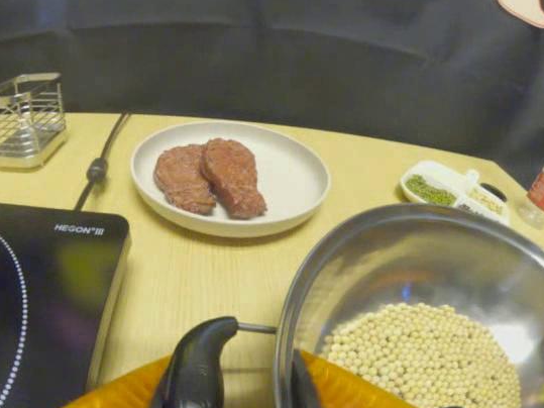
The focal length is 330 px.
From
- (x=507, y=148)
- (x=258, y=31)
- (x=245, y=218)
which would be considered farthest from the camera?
(x=507, y=148)

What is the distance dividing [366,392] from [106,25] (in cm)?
58.5

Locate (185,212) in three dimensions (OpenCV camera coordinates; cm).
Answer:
(-6.9, 0.8, 25.2)

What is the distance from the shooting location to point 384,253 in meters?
0.222

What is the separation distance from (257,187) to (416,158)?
1.107ft

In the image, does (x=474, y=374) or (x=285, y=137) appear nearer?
(x=474, y=374)

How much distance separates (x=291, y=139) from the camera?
0.403m

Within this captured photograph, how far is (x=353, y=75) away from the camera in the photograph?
0.526 metres

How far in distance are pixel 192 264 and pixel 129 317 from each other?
0.073 m

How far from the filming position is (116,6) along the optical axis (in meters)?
0.377

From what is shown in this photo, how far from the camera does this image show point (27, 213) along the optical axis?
0.172 meters

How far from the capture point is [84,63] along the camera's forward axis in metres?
0.426

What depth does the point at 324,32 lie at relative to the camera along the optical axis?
18.55 inches

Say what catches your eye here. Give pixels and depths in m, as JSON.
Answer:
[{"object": "black loop handle", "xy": [200, 395], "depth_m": 0.093}, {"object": "steel pot", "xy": [452, 279], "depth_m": 0.241}]

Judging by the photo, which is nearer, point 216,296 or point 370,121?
point 216,296

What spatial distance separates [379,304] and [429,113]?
0.527 metres

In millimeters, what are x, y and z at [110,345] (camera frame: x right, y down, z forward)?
(-101, 104, 170)

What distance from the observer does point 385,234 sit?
0.214 meters
